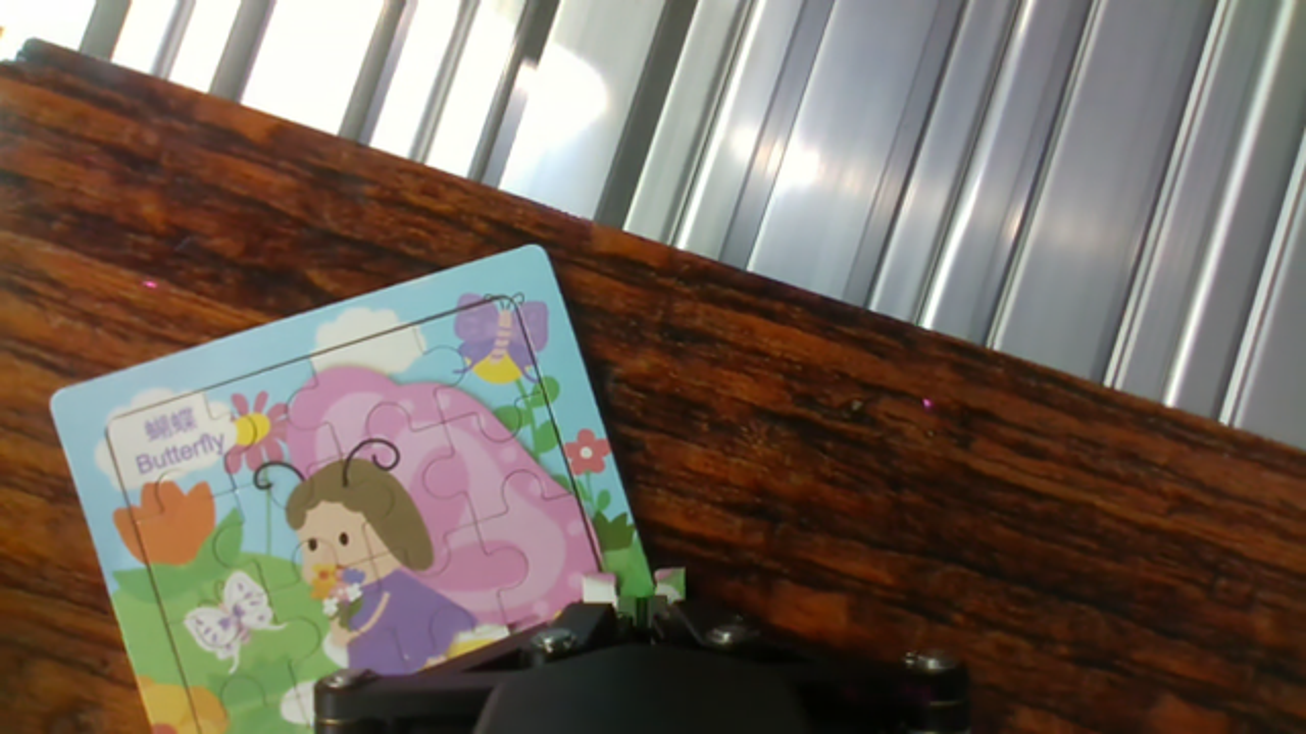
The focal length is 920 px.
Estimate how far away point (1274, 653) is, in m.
0.280
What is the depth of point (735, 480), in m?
0.273
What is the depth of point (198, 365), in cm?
26.3
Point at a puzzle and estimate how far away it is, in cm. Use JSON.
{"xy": [352, 492], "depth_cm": 26.2}
